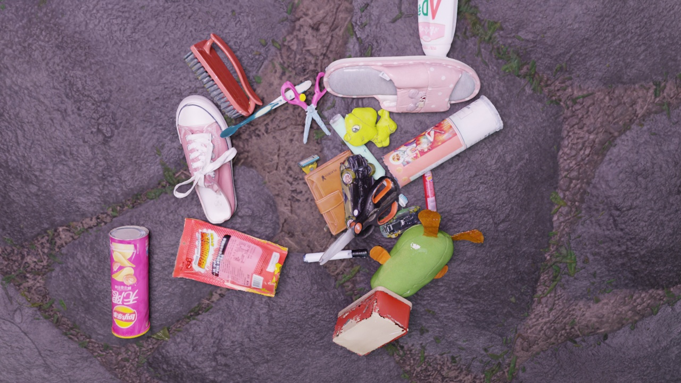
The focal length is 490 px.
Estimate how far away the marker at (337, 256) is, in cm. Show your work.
Edge pixels: (303, 258), (368, 252)
Real size across the view ≈ 13.3 cm
Size in pixels = √((368 − 303)² + (258 − 252)²) = 65 px
Depth = focal length × real size / size in pixels = 490 × 13.3 / 65 = 100.3 cm
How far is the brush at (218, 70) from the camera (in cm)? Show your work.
Edge pixels: (198, 42), (251, 113)
Real size across the view ≈ 15.3 cm
Size in pixels = √((251 − 198)² + (113 − 42)²) = 89 px
Depth = focal length × real size / size in pixels = 490 × 15.3 / 89 = 84.2 cm
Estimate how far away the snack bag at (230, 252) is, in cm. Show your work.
Edge pixels: (178, 246), (281, 269)
Real size across the view ≈ 20.5 cm
Size in pixels = √((281 − 178)² + (269 − 246)²) = 106 px
Depth = focal length × real size / size in pixels = 490 × 20.5 / 106 = 94.8 cm
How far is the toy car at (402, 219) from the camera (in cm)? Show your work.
Edge pixels: (380, 232), (421, 209)
Real size across the view ≈ 9.2 cm
Size in pixels = √((421 − 380)² + (232 − 209)²) = 47 px
Depth = focal length × real size / size in pixels = 490 × 9.2 / 47 = 95.9 cm
